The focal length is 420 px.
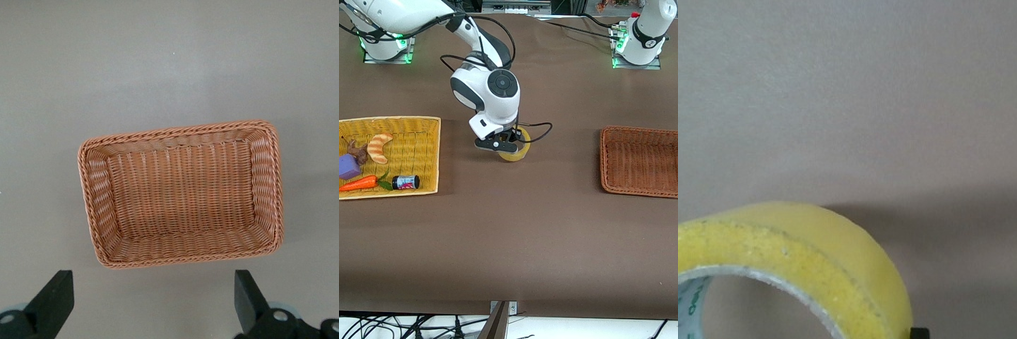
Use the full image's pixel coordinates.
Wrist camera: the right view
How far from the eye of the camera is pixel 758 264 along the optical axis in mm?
121

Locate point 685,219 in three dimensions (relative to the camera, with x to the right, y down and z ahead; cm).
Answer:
(-9.0, 2.9, 24.8)

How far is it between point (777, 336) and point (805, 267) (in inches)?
6.01

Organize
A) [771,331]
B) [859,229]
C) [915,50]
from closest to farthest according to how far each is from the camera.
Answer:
[859,229], [915,50], [771,331]

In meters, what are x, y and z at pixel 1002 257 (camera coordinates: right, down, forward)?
(0.091, 0.051, 0.231)

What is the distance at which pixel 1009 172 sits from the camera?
0.744 ft

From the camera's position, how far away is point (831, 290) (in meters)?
0.118

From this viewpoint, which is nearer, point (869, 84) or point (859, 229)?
point (859, 229)

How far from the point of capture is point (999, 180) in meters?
0.228

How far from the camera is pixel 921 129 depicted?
231 mm

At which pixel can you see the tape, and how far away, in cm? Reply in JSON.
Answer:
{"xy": [728, 297], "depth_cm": 25.1}

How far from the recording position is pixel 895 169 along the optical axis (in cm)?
23.4

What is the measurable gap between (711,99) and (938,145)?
127mm

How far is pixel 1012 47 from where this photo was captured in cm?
22.2

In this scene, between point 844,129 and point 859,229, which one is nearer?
point 859,229

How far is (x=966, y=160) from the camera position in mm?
229

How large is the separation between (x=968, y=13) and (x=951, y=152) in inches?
2.98
